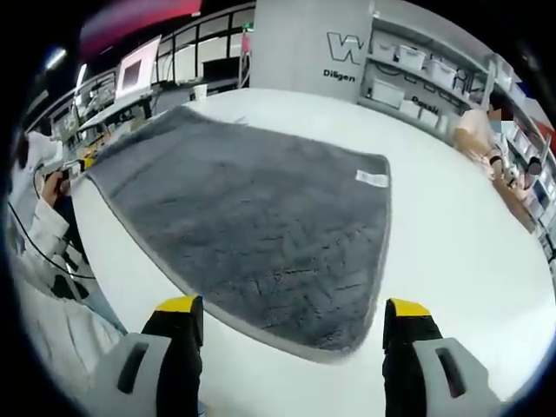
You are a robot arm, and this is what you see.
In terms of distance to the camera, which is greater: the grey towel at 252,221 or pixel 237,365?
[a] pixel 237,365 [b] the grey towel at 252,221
[b]
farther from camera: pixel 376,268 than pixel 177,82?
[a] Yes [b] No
[b]
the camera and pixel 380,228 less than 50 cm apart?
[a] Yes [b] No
[a]
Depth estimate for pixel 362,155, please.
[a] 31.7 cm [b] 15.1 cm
[a]
